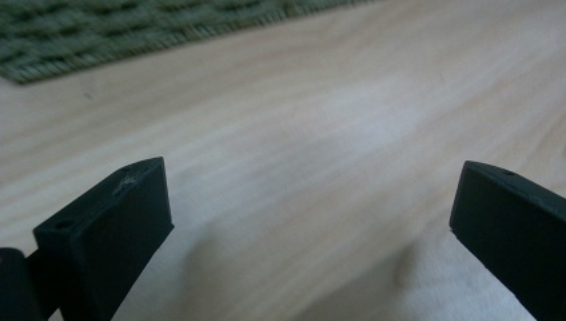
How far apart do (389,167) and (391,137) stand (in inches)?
0.62

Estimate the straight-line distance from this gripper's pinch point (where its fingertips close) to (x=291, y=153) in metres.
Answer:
0.02

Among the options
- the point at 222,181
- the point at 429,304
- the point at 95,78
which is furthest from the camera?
the point at 95,78

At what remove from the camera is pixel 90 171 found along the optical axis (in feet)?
0.40

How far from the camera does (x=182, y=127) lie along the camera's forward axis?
0.13m

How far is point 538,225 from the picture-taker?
0.06m

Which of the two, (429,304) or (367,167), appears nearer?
(429,304)

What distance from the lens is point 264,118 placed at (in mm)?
134

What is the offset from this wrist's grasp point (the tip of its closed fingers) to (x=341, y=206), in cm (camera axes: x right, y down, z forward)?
(1.3, 1.1, 0.2)

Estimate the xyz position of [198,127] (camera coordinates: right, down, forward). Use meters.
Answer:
(-0.038, -0.015, 0.131)

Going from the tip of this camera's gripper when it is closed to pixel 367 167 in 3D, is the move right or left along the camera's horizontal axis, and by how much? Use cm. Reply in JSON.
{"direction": "right", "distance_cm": 2.6}

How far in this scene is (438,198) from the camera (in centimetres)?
11.7

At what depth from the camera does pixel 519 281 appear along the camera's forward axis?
68 mm

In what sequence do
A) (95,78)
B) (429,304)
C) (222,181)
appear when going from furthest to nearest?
(95,78) → (222,181) → (429,304)

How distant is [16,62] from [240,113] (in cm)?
10.5

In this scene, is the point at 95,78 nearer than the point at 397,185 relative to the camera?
No

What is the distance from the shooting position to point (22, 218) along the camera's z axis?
0.367 feet

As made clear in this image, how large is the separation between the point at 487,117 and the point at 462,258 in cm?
7.0

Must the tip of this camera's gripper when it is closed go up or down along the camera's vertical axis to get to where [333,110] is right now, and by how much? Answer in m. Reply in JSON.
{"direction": "up", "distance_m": 0.031}

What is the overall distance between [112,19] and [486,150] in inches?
7.03

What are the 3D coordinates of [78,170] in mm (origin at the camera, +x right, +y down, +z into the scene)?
(-87, 4, 121)

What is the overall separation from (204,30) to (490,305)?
0.564 ft

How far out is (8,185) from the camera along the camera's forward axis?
118mm

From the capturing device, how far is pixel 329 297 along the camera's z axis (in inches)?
3.95

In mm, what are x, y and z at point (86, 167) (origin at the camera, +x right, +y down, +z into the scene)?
(-84, 3, 122)

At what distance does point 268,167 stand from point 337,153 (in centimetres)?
3.0

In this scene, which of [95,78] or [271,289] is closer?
[271,289]
